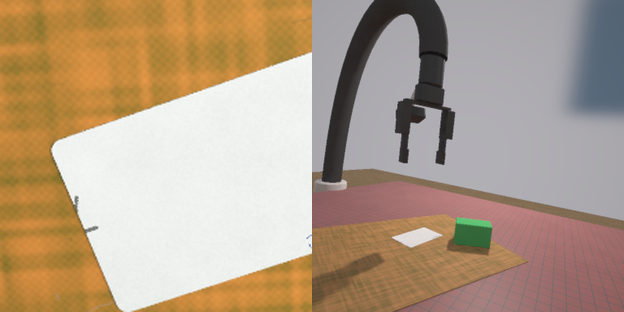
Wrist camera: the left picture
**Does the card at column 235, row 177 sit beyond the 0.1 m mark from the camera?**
yes

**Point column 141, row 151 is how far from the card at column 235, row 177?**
approximately 0.026 m

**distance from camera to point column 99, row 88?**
approximately 0.234 m

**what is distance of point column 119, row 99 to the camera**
approximately 0.235 m

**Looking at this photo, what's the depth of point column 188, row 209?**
approximately 0.243 m

